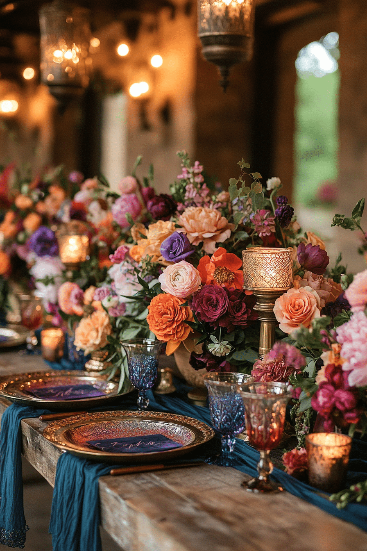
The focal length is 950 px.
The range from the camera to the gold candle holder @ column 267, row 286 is 6.0ft.
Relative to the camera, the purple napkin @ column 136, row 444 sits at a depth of 5.8ft.
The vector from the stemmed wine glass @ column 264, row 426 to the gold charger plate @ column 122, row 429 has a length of 1.2ft.
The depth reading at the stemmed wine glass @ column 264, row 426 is 5.2ft.
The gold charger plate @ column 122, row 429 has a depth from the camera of 6.1ft.
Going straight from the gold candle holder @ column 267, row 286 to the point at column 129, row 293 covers 1.4ft.
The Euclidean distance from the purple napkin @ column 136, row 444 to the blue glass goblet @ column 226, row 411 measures 0.6ft.
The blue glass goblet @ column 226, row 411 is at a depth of 5.6ft.
